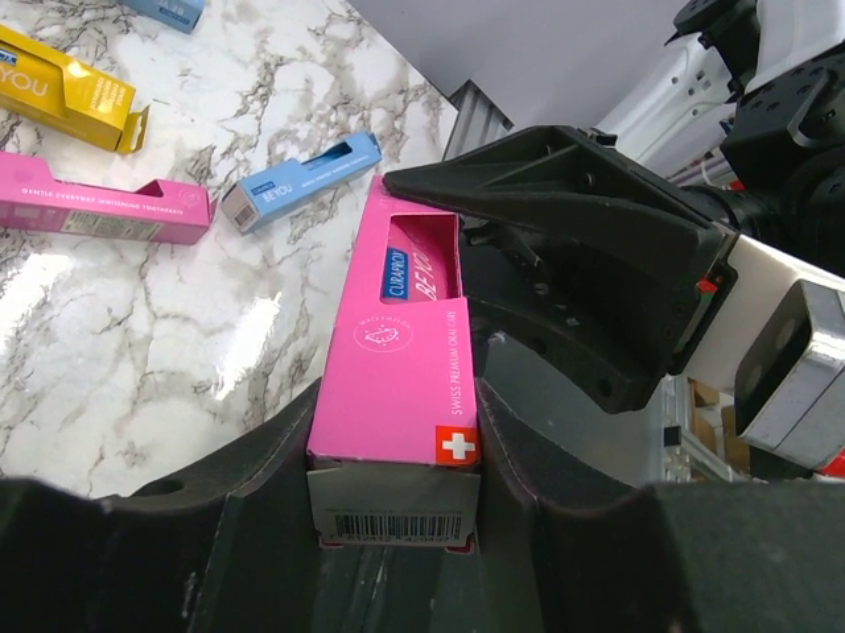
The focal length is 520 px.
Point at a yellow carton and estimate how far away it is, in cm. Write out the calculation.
Pixel: (48, 86)
Edges: (52, 126), (81, 62)
Span in pixels = √((81 - 52)² + (126 - 62)²) = 70 px
Physical span ≈ 4.7 cm
Depth = focal length · physical span / span in pixels = 520 · 4.7 / 70 = 34.9 cm
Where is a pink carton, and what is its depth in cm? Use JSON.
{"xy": [394, 447], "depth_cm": 10.6}
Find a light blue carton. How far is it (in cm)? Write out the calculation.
Pixel: (268, 194)
Edges: (291, 160), (310, 198)
Span in pixels = √((310 - 291)² + (198 - 160)²) = 42 px
Physical span ≈ 3.5 cm
Depth = focal length · physical span / span in pixels = 520 · 3.5 / 42 = 43.3 cm
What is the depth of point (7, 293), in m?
0.31
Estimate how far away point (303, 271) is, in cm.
45.0
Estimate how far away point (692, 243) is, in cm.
16.2
